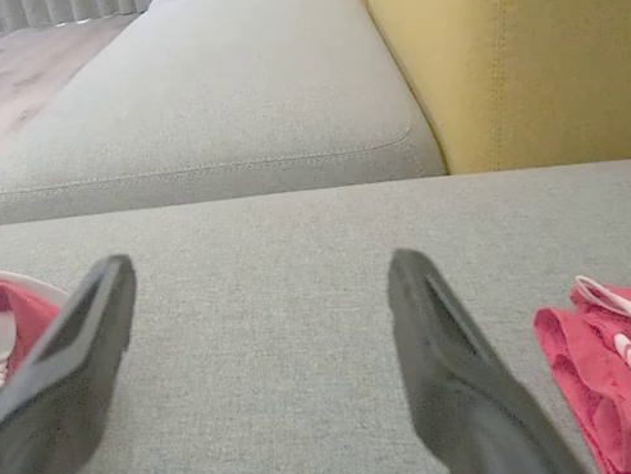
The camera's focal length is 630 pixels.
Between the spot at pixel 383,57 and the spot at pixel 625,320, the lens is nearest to the spot at pixel 625,320.
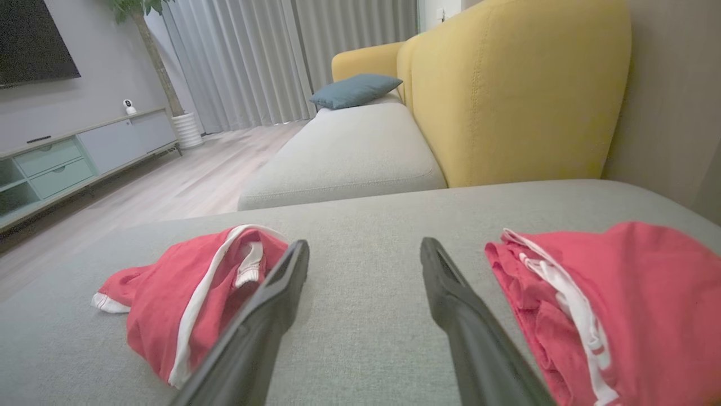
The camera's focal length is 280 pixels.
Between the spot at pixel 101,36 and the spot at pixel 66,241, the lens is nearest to the spot at pixel 66,241.
